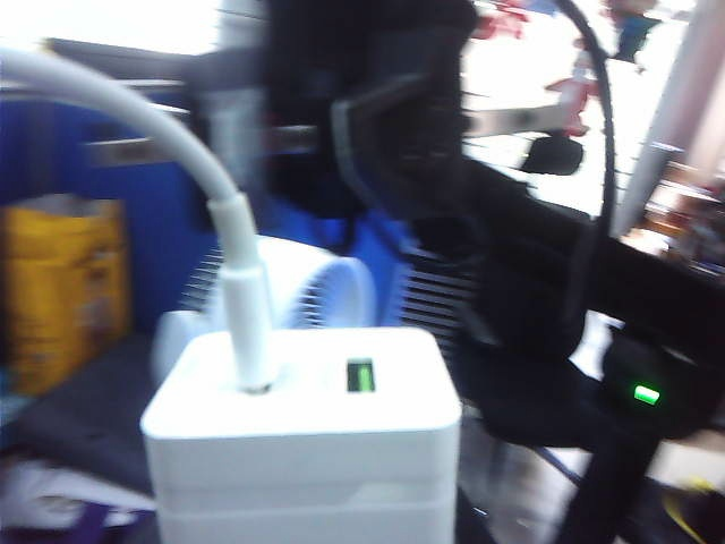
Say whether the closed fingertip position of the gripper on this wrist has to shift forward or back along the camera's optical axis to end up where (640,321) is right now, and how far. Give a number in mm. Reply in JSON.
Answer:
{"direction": "forward", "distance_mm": 226}

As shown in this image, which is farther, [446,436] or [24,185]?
[24,185]

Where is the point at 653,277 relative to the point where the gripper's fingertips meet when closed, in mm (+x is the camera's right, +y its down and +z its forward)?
(177, -36, 214)

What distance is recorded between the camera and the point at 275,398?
0.246 ft

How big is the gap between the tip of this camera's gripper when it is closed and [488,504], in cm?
192.5

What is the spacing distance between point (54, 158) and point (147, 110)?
2.895ft

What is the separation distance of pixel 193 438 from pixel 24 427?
69.5 centimetres

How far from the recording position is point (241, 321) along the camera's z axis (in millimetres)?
82

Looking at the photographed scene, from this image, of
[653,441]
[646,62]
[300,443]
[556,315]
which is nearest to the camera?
[300,443]

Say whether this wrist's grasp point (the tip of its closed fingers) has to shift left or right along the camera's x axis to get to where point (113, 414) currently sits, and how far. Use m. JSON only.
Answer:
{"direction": "left", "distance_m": 0.332}

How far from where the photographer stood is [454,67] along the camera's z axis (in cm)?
16.8

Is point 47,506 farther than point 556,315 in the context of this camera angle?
Yes

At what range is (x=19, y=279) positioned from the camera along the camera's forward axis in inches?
27.95

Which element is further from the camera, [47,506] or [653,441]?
[47,506]

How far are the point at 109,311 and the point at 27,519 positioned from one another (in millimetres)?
332

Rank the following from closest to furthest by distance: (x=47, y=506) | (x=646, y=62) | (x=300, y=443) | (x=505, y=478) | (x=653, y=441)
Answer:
(x=300, y=443)
(x=653, y=441)
(x=47, y=506)
(x=646, y=62)
(x=505, y=478)

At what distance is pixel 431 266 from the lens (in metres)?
0.286

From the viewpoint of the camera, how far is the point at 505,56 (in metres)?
1.723

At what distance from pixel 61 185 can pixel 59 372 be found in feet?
0.975

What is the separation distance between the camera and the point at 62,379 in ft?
2.323

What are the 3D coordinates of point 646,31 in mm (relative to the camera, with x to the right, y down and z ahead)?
(894, -791, 1684)

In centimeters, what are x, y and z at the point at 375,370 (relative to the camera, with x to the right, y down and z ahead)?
(0.1, 1.5, 8.2)

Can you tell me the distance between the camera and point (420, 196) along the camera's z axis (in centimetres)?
17.0

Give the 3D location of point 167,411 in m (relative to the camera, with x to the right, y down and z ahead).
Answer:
(-0.029, 0.019, 0.072)

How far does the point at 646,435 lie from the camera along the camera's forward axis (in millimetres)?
362

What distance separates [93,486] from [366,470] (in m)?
0.656

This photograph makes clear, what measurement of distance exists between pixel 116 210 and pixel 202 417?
0.842 meters
